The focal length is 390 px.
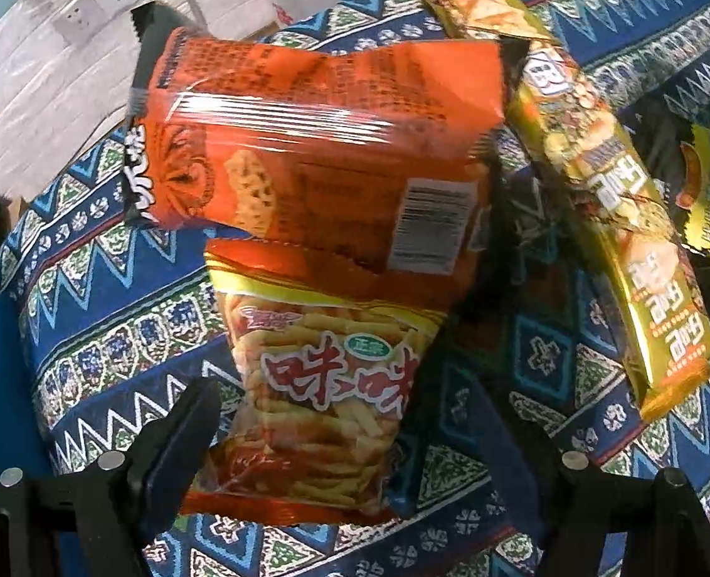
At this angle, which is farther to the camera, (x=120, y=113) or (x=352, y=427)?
(x=120, y=113)

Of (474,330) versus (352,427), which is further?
(474,330)

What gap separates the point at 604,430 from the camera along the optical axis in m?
0.126

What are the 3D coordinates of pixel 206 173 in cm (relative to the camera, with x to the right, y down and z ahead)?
(-4.3, -3.3, 10.2)

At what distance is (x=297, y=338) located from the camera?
101 mm

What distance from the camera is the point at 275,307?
104 millimetres

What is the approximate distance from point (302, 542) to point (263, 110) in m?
0.150

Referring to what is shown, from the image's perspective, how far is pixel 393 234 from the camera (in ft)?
0.365

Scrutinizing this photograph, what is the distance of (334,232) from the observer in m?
0.110

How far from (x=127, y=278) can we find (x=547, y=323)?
18.5cm

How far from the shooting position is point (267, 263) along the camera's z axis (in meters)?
0.108

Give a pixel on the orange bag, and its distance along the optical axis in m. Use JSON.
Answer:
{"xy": [324, 157], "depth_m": 0.097}

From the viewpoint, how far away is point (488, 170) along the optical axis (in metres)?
0.109

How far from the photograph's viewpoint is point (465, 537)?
12.2 centimetres

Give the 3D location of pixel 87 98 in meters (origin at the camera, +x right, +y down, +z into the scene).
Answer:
(-0.529, -0.377, 0.559)

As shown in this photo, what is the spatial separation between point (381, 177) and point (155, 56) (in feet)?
0.286

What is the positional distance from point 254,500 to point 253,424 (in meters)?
0.024
